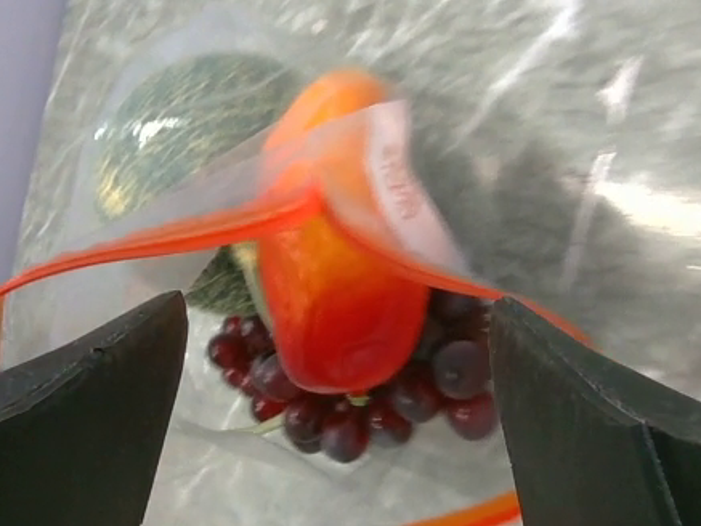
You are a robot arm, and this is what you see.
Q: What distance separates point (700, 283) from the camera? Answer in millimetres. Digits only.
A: 229
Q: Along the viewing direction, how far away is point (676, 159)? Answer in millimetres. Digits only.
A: 235
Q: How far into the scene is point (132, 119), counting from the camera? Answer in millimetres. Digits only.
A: 251
